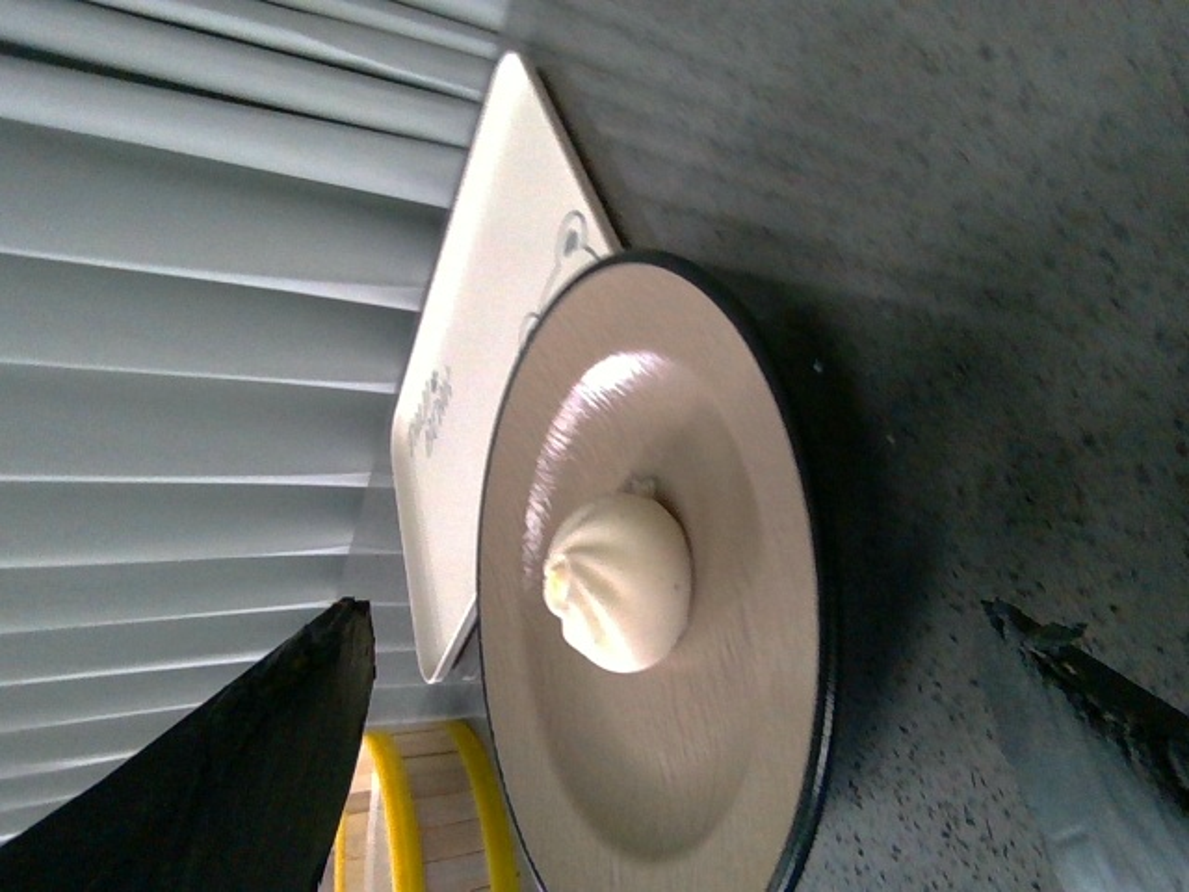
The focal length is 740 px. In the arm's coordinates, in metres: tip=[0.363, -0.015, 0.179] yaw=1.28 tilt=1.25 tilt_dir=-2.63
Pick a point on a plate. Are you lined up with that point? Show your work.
Plate: pixel (718, 781)
Going straight down, the gripper lands at: (1113, 620)
Offset right in the picture ≈ -0.100 m
Offset up in the picture ≈ -0.049 m
Picture right, in the arm's axes = (cos(yaw), sin(yaw)) = (cos(1.28), sin(1.28)) = (0.287, 0.958)
Picture up, in the arm's axes = (-sin(yaw), cos(yaw)) = (-0.958, 0.287)
Move = offset right × picture right + offset up × picture up = -0.100 × (0.287, 0.958) + (-0.049) × (-0.958, 0.287) = (0.018, -0.110) m
New position = tip + move = (0.363, -0.015) + (0.018, -0.110) = (0.381, -0.125) m
Distance to move = √(0.018² + (-0.110)²) = 0.111 m
Lined up (within 0.02 m)? 0.111 ≥ 0.02, so no
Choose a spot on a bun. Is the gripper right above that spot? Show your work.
Bun: pixel (621, 575)
Going straight down, the gripper lands at: (1113, 620)
Offset right in the picture ≈ -0.114 m
Offset up in the picture ≈ 0.010 m
Picture right, in the arm's axes = (cos(yaw), sin(yaw)) = (cos(1.28), sin(1.28)) = (0.287, 0.958)
Picture up, in the arm's axes = (-sin(yaw), cos(yaw)) = (-0.958, 0.287)
Move = offset right × picture right + offset up × picture up = -0.114 × (0.287, 0.958) + 0.010 × (-0.958, 0.287) = (-0.042, -0.106) m
New position = tip + move = (0.363, -0.015) + (-0.042, -0.106) = (0.321, -0.121) m
Distance to move = √((-0.042)² + (-0.106)²) = 0.114 m
Lined up (within 0.02 m)? 0.114 ≥ 0.02, so no
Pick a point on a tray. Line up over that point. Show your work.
Tray: pixel (483, 316)
Going straight down, the gripper lands at: (1113, 620)
Offset right in the picture ≈ -0.375 m
Offset up in the picture ≈ 0.189 m
Picture right, in the arm's axes = (cos(yaw), sin(yaw)) = (cos(1.28), sin(1.28)) = (0.287, 0.958)
Picture up, in the arm's axes = (-sin(yaw), cos(yaw)) = (-0.958, 0.287)
Move = offset right × picture right + offset up × picture up = -0.375 × (0.287, 0.958) + 0.189 × (-0.958, 0.287) = (-0.289, -0.305) m
New position = tip + move = (0.363, -0.015) + (-0.289, -0.305) = (0.074, -0.320) m
Distance to move = √((-0.289)² + (-0.305)²) = 0.420 m
Lined up already (within 0.02 m)? 0.420 ≥ 0.02, so no
